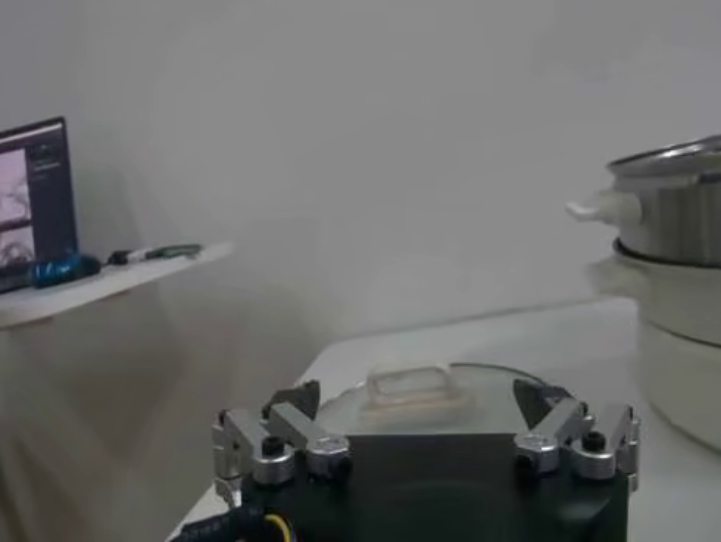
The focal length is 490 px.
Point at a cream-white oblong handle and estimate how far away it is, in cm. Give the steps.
Position in the image: (612, 208)
Edges: (578, 201), (642, 212)
Size in pixels = sqrt((642 - 578)**2 + (212 - 201)**2) = 65 px
Physical size ~ 5.1 cm
Distance from the camera = focal length * physical size / size in pixels = 490 * 5.1 / 65 = 38.4 cm
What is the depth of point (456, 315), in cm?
80.6
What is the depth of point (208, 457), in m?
0.945
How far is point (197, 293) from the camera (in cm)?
87.3
